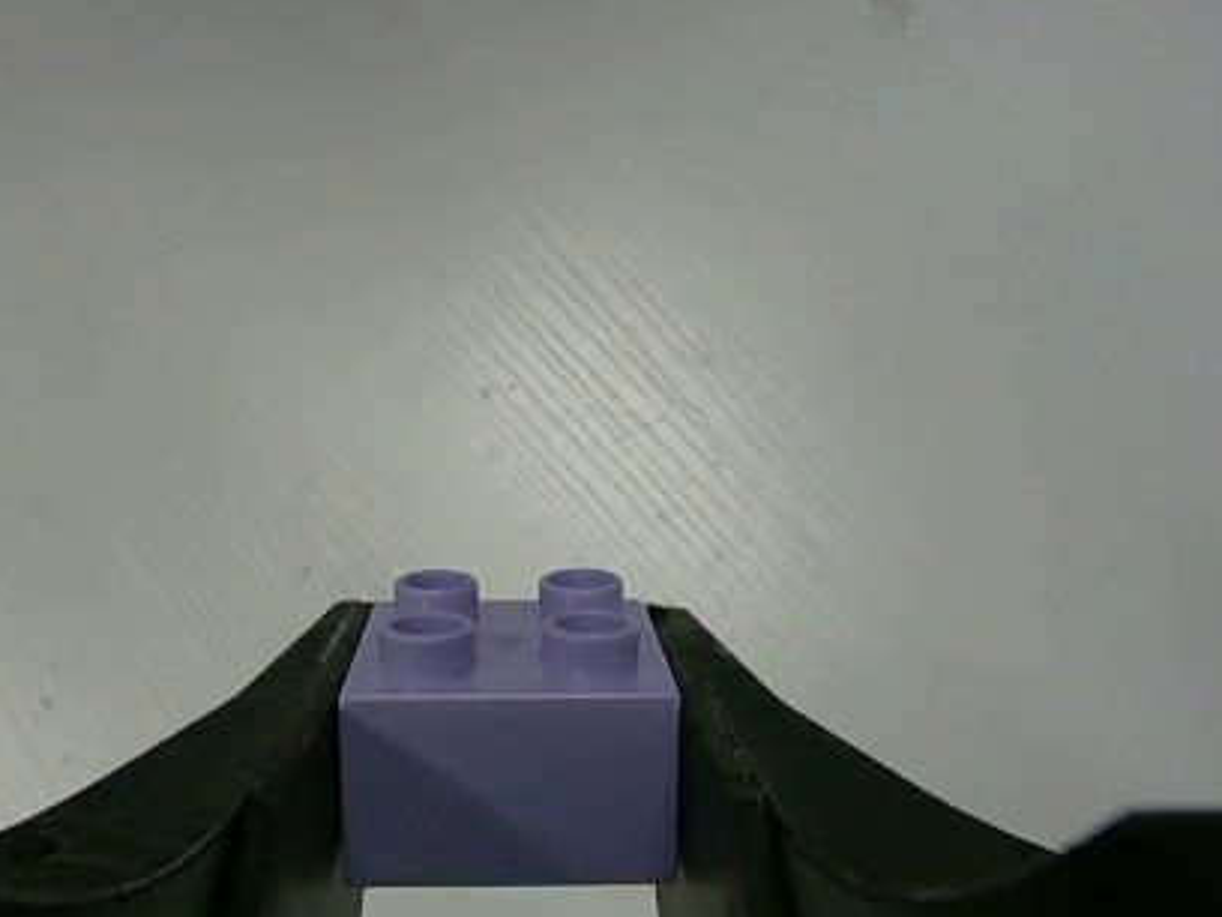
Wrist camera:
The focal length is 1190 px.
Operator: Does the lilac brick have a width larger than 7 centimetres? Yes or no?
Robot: No.
